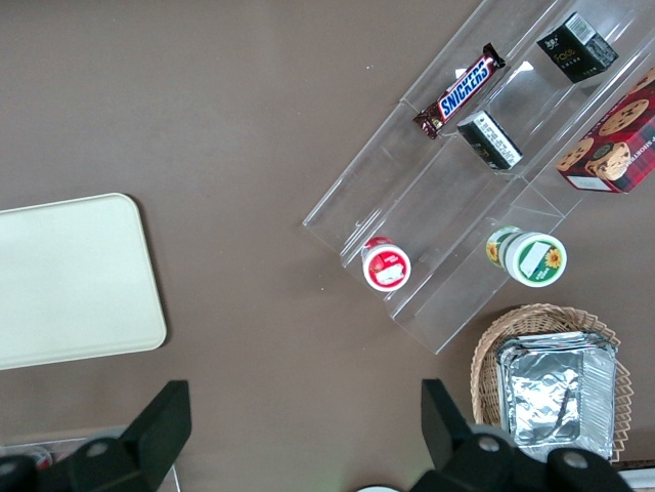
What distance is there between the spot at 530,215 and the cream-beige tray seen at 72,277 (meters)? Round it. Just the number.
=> 0.69
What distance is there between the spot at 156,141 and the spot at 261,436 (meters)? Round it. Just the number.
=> 0.50
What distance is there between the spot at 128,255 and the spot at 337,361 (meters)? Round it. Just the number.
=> 0.37
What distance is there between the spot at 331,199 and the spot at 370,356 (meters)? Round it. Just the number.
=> 0.26
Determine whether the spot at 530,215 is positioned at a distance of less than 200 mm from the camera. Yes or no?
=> No
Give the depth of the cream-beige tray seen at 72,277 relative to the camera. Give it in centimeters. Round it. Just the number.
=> 65
